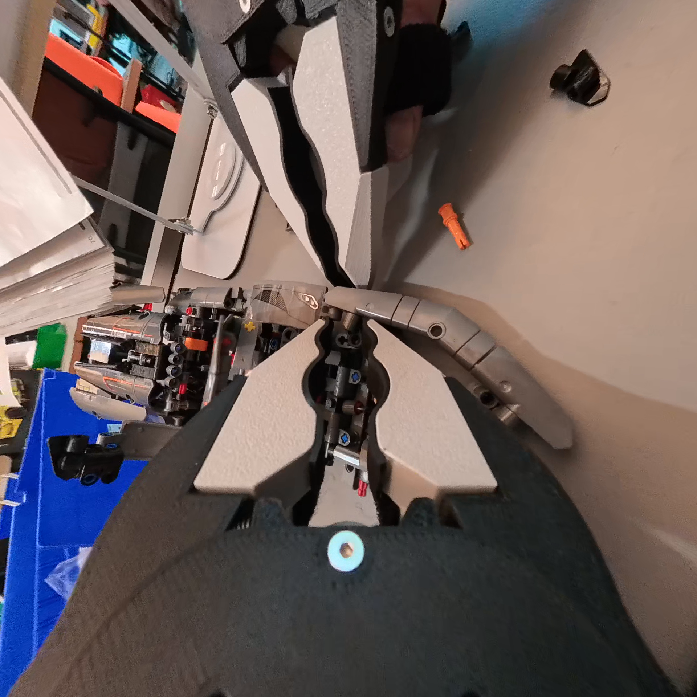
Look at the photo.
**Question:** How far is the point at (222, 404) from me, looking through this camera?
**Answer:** 8.3 cm.

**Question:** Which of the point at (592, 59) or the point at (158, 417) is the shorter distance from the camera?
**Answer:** The point at (592, 59).

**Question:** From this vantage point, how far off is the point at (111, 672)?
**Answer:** 3.8 cm.

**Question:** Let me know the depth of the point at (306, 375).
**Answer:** 9.4 cm.

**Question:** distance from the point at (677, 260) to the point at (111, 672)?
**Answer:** 16.4 cm.

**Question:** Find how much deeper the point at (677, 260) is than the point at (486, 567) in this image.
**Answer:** 4.7 cm.

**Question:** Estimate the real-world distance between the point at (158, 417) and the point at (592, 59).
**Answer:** 28.6 cm.

